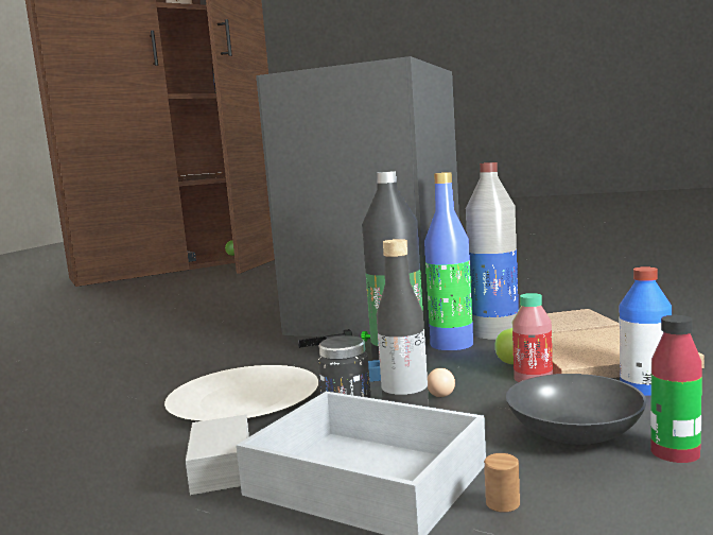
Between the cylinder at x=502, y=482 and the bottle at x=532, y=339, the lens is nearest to the cylinder.
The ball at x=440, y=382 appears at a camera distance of 86.9 centimeters.
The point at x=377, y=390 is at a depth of 93.7 centimeters.
